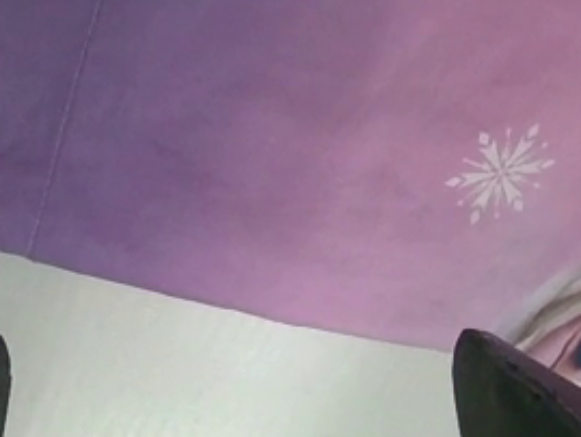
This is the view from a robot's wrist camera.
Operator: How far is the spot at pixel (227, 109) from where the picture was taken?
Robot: 24.2 cm
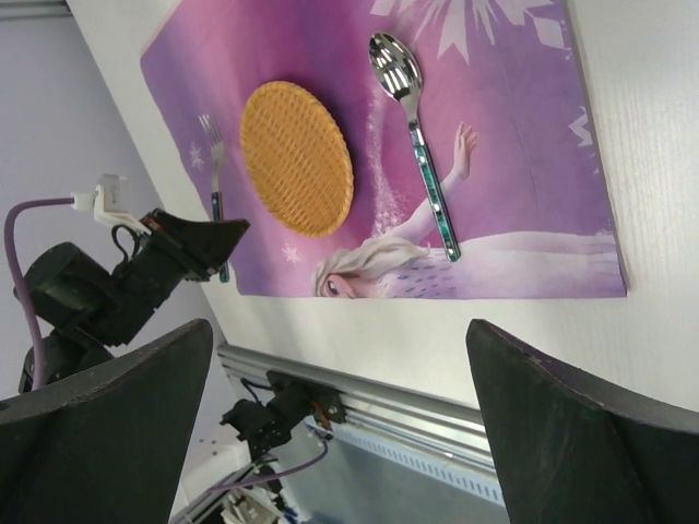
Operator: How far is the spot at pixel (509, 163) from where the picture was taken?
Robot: 34.0 cm
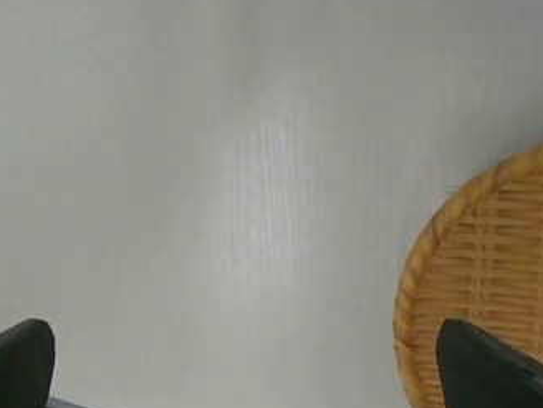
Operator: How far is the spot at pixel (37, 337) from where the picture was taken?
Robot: 13.5 cm
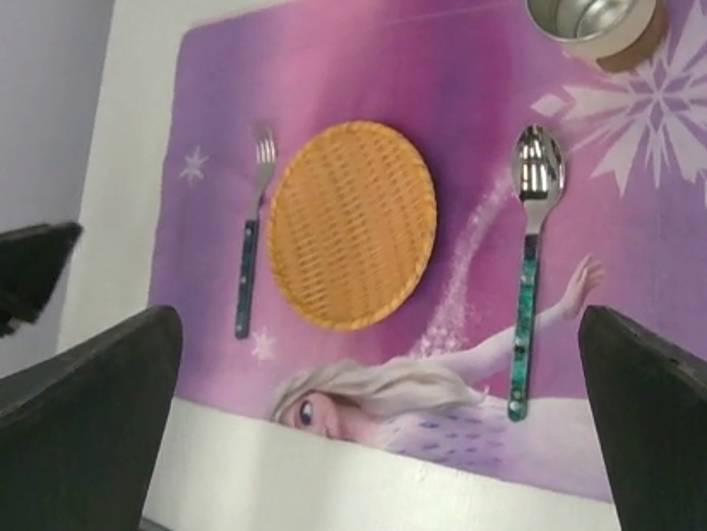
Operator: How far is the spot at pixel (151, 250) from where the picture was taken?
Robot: 76.4 cm
